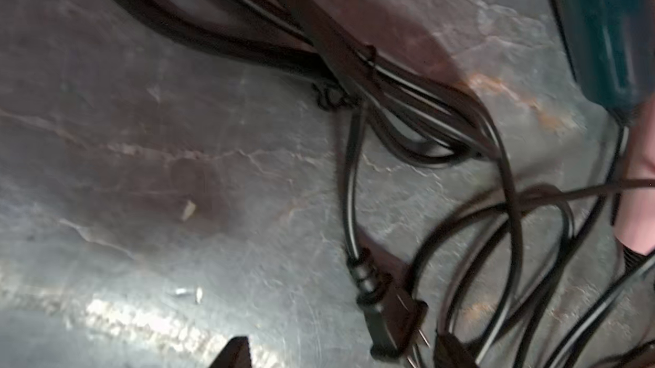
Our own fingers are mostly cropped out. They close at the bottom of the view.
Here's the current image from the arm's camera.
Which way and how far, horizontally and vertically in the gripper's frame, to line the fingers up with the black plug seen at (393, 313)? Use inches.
0.8 right / 1.1 down
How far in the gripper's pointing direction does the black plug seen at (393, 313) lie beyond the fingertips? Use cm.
3.5
